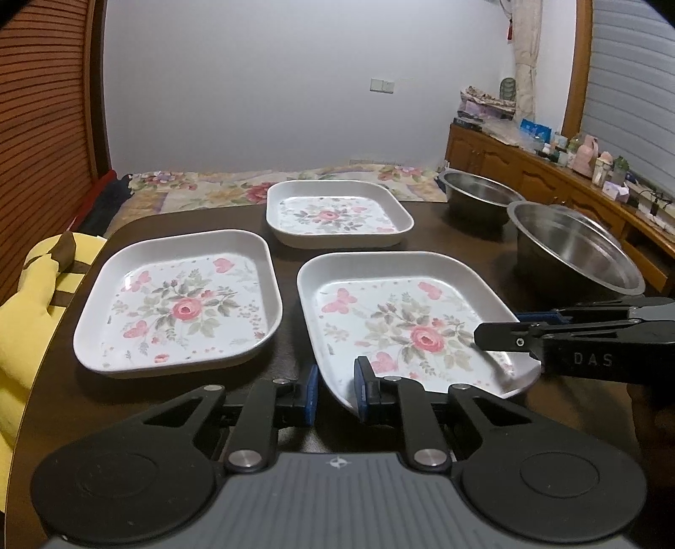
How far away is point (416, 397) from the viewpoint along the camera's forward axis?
90 millimetres

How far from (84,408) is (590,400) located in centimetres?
35.5

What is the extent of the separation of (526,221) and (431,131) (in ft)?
7.095

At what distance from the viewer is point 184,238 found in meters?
0.261

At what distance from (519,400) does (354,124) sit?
2179 millimetres

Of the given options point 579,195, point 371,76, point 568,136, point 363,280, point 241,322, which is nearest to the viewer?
point 241,322

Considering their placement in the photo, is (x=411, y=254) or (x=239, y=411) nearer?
(x=239, y=411)

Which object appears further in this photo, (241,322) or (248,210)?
(248,210)

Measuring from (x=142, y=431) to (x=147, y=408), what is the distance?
0.381 feet

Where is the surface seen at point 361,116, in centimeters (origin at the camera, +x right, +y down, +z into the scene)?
(13.7, -122.2, 193.3)

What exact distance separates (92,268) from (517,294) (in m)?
0.430

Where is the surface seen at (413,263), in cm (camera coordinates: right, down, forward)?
(5.7, -2.4, 24.6)

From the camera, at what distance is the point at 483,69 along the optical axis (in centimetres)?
180.1

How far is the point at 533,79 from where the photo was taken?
4.941ft

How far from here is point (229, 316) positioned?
0.215 meters

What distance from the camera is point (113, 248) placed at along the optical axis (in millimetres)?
284

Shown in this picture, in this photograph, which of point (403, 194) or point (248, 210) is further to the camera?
point (403, 194)

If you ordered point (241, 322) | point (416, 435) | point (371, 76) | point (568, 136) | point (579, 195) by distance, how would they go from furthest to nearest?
point (371, 76), point (568, 136), point (579, 195), point (241, 322), point (416, 435)

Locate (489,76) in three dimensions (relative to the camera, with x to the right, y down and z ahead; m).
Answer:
(1.159, -1.710, 1.839)

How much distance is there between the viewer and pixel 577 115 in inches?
52.43

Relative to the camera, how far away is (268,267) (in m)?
0.239

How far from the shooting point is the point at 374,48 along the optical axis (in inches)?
64.13

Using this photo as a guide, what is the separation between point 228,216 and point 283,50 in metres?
1.874
